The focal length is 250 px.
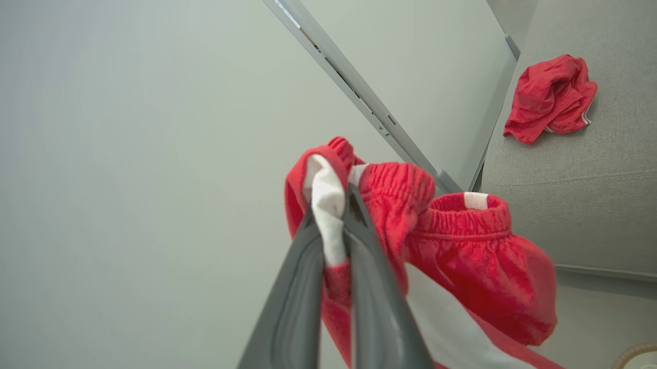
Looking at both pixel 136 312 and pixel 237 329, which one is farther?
pixel 237 329

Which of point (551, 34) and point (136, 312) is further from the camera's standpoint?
point (551, 34)

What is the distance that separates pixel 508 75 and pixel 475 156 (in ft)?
1.604

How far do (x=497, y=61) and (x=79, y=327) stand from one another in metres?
1.476

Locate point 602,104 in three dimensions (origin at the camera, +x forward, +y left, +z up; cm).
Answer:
(38.9, -45.5, 12.0)

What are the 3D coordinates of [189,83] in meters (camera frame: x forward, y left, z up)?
(0.467, 0.260, 0.176)

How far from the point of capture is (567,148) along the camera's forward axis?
40.1 cm

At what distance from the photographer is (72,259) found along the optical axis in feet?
1.152

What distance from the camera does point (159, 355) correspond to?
386mm

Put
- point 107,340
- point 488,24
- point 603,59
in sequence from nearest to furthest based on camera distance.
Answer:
point 107,340
point 603,59
point 488,24

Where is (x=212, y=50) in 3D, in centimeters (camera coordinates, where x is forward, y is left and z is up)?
(49.3, 22.9, 25.1)

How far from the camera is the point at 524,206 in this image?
0.451 meters

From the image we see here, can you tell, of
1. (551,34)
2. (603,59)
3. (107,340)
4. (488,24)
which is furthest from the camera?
(488,24)

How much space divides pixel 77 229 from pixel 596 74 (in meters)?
0.911

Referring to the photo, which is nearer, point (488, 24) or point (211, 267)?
point (211, 267)

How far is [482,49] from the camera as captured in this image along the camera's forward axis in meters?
0.992

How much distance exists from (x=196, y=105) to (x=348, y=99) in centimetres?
35.7

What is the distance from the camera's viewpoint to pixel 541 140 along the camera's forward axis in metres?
0.443

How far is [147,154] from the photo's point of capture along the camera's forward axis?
42.1cm

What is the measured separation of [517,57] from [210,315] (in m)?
1.520

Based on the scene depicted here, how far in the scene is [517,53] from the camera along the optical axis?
1.127 m

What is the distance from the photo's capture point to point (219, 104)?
0.490m

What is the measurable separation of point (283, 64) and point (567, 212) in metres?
0.611
